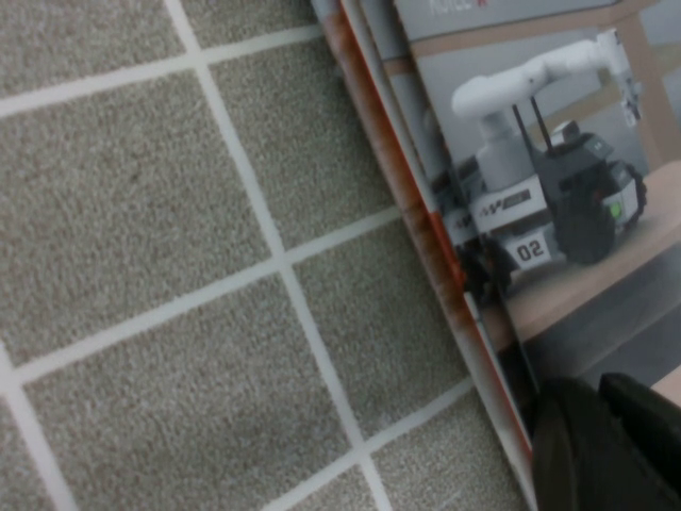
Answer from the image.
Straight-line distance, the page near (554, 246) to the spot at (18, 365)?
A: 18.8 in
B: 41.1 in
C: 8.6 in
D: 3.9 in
D
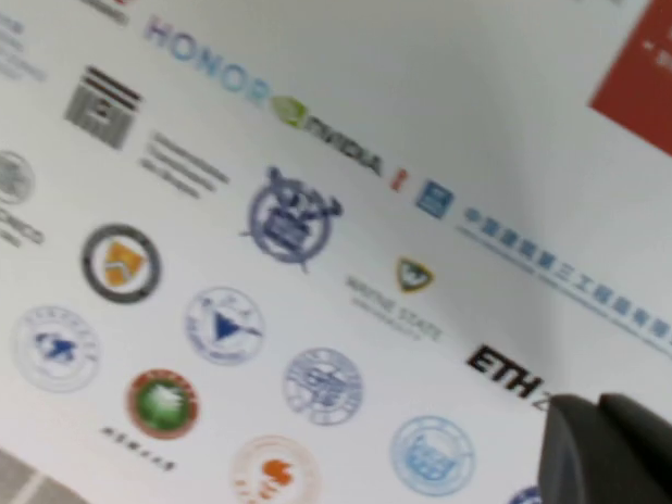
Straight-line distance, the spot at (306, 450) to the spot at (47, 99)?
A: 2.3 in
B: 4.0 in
B
